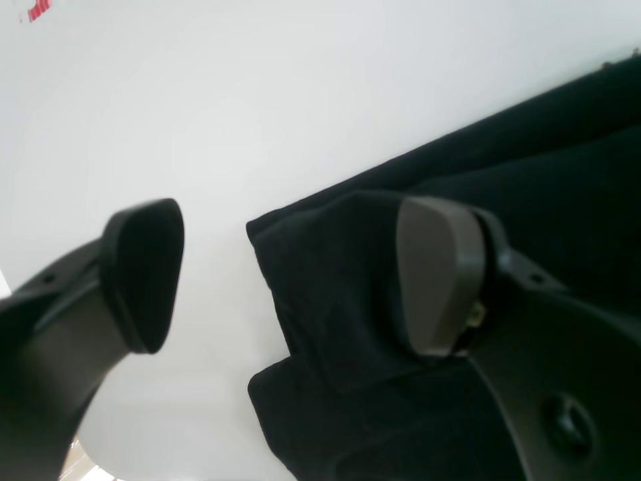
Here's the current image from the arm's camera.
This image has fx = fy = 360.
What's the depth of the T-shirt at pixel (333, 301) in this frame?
roughly 19.1cm
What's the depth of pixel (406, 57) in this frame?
roughly 16.9cm
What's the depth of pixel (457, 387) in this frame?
roughly 18.3cm
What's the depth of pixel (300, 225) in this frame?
roughly 19.3cm
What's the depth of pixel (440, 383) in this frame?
roughly 18.6cm
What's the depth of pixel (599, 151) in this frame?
roughly 14.7cm
